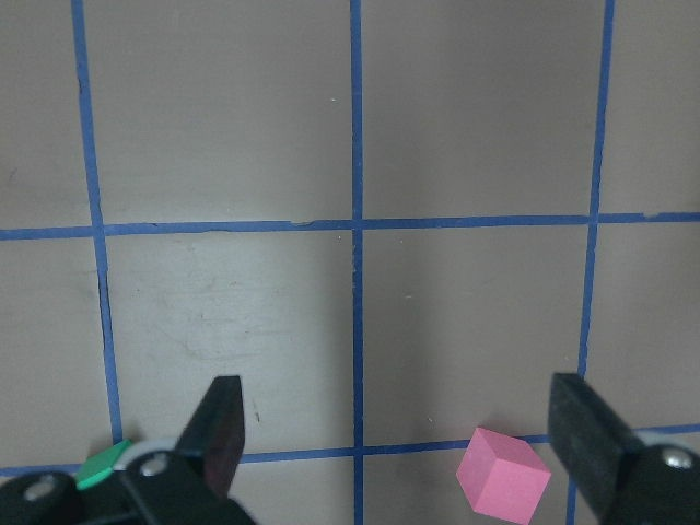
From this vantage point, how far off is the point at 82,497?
9.8 cm.

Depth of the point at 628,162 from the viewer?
50.3 cm.

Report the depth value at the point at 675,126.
50.2 cm.

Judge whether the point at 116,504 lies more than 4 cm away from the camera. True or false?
True.

